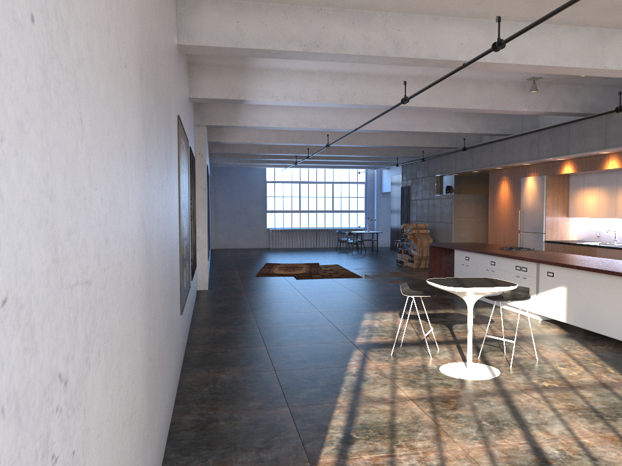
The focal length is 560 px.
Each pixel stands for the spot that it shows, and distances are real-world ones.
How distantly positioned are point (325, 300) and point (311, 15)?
18.6 ft

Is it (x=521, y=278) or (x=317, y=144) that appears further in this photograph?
(x=317, y=144)

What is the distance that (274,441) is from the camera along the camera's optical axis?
4134 mm

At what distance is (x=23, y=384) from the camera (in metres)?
1.09

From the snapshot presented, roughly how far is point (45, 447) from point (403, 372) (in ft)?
16.4

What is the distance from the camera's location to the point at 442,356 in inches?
255

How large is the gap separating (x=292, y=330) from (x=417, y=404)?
3.30 m

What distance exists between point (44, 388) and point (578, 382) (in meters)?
5.43

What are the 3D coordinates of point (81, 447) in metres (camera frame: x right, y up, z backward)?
(-0.62, -0.58, -1.55)

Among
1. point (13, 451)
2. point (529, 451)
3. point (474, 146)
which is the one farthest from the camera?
point (474, 146)

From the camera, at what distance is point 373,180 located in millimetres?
26008

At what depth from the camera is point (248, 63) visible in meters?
8.79

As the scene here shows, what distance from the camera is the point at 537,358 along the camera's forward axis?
636cm

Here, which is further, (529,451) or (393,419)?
(393,419)

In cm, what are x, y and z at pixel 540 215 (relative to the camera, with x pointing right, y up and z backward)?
(495, 39, -1201)

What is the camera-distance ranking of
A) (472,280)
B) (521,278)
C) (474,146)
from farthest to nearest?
(474,146), (521,278), (472,280)

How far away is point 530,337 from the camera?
741 centimetres

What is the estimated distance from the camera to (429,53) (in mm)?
6564

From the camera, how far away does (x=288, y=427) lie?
14.4 ft

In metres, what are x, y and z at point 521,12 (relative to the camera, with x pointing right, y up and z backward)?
(2.41, 2.53, -6.42)

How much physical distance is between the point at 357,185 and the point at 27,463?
2517 cm

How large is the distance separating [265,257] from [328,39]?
47.5ft

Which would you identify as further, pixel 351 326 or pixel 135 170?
pixel 351 326
